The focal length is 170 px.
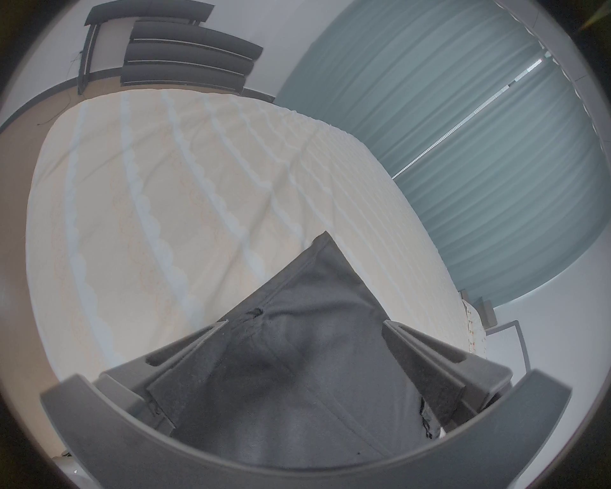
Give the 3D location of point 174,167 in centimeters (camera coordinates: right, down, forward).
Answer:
(-15.6, -9.2, 15.5)

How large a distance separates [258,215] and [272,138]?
0.226 m

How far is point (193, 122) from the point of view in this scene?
19.6 centimetres

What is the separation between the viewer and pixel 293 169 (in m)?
0.299

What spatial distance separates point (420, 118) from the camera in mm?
973

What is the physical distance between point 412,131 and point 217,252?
1.649 meters

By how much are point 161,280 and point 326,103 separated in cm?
198.0

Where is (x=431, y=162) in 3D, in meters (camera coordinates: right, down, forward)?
(1.045, -0.681, 1.076)

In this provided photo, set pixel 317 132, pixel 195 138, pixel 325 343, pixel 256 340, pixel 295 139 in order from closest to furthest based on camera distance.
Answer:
pixel 256 340 → pixel 325 343 → pixel 195 138 → pixel 295 139 → pixel 317 132

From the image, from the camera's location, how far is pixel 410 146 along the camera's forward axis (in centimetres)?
112.4

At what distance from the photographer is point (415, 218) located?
0.892 meters

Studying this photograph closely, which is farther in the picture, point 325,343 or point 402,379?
point 402,379

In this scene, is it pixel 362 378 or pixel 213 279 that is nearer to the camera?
pixel 213 279

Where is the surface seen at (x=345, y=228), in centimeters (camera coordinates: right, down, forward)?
(7.6, -3.1, 30.8)

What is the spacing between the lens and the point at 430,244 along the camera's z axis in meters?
0.862

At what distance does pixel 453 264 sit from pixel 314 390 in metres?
1.805

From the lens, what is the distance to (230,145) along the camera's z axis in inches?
9.05

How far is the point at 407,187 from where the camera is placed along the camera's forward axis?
127.4 centimetres

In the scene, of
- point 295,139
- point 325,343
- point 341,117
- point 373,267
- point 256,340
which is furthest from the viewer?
point 341,117

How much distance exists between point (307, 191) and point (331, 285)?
0.172 m

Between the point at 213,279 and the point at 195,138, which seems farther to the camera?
the point at 195,138

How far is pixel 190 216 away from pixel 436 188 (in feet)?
5.360

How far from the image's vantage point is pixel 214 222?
6.28 inches
